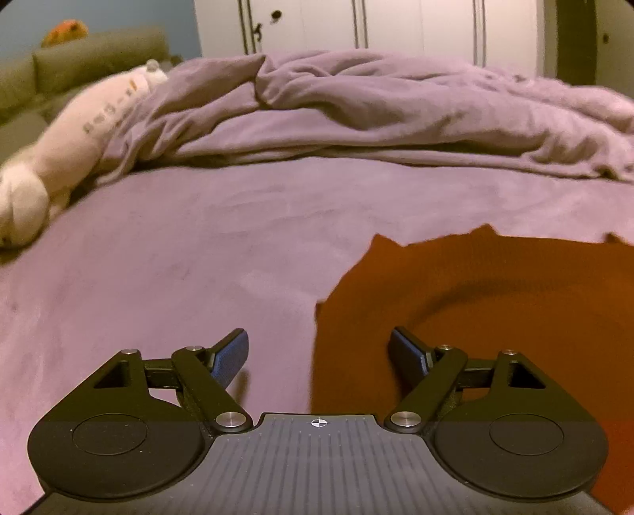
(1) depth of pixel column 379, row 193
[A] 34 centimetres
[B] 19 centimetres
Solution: A
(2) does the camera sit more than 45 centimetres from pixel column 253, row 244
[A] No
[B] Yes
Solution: A
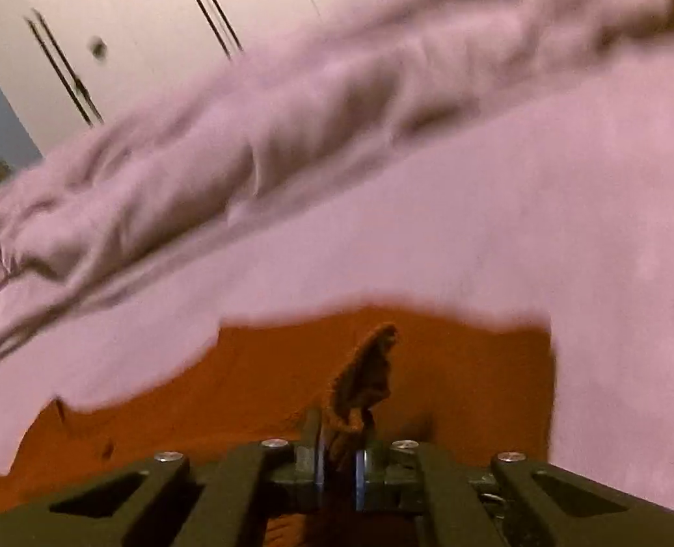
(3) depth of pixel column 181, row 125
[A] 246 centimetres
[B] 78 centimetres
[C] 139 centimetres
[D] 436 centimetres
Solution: B
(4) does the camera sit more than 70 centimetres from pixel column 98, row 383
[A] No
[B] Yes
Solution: A
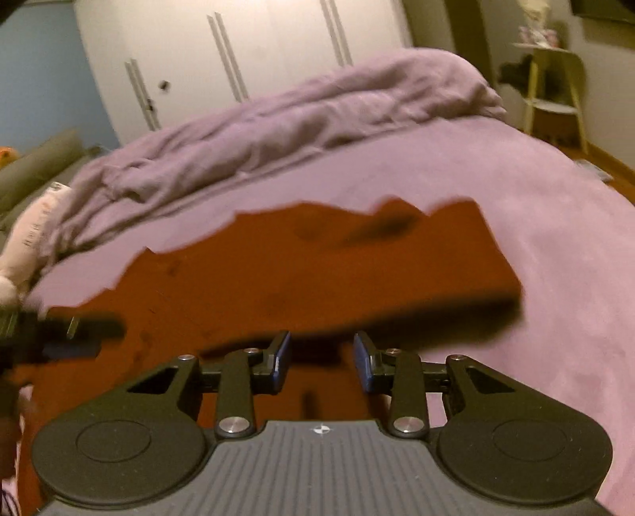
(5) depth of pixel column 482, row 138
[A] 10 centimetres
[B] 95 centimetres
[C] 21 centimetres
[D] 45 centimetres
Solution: D
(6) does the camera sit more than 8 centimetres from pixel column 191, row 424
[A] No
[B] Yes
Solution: A
